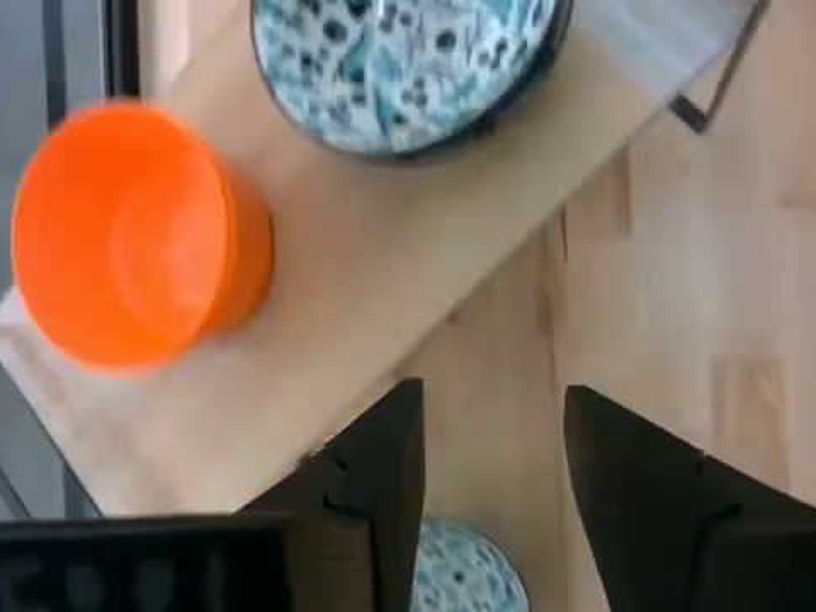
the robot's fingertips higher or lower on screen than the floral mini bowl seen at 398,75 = lower
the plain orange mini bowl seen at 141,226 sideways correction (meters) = left: 0.167
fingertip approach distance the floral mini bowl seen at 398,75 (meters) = 0.137
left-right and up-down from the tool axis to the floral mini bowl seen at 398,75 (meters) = left: 0.031, up: 0.069
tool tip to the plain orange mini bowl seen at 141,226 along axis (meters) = 0.177
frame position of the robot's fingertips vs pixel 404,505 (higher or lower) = higher
